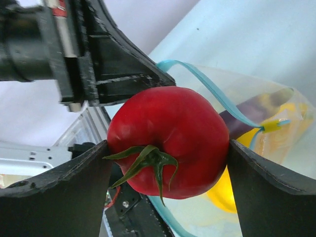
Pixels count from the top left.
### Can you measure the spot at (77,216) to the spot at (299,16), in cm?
Around 55.4 centimetres, point to point.

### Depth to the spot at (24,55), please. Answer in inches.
The camera is 6.7 inches from the spot at (24,55).

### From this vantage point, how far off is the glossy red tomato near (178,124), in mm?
119 millimetres, roughly.

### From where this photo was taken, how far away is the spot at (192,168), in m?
0.120 metres or so.

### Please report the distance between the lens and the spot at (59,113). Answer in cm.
It's 72.7 centimetres away.

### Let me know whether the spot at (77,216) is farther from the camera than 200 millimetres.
no

